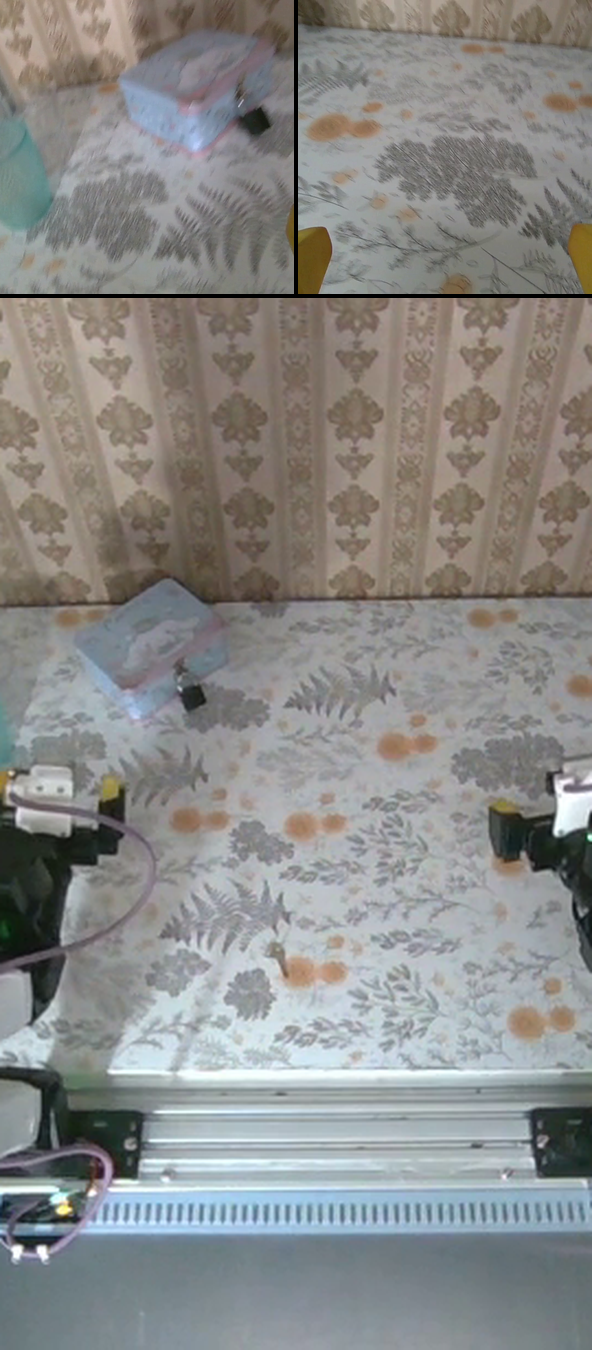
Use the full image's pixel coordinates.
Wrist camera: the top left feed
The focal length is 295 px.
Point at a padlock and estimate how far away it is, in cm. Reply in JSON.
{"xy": [256, 120], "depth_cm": 34.2}
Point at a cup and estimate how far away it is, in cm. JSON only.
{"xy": [0, 173], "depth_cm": 24.8}
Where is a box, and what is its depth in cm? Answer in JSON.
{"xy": [196, 93], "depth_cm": 31.0}
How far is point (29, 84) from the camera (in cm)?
56.6
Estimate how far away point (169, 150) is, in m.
0.359
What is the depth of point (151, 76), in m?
0.362
